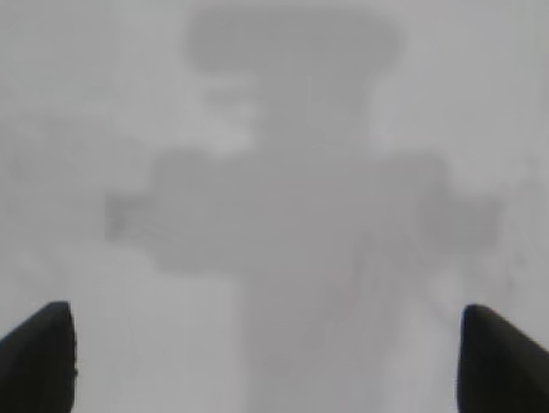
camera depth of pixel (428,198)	294 millimetres
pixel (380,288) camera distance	301 millimetres
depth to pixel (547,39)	281 millimetres
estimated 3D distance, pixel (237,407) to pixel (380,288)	88 millimetres
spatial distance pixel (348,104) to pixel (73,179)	129 millimetres
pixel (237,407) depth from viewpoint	312 millimetres
